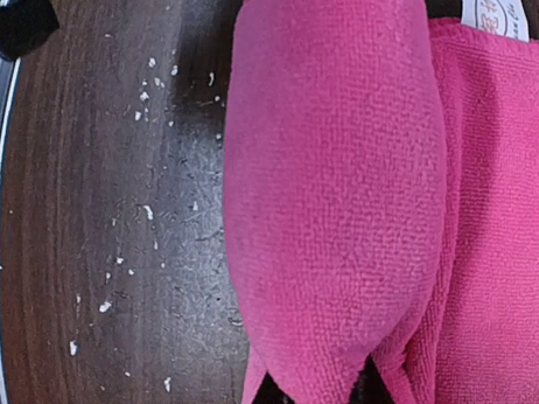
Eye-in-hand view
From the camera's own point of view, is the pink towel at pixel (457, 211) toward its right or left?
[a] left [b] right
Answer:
b
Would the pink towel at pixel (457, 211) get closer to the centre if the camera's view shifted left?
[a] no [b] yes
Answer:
a
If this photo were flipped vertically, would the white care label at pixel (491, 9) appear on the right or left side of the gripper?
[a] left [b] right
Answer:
b
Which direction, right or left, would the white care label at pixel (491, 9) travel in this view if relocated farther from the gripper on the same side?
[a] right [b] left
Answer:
a
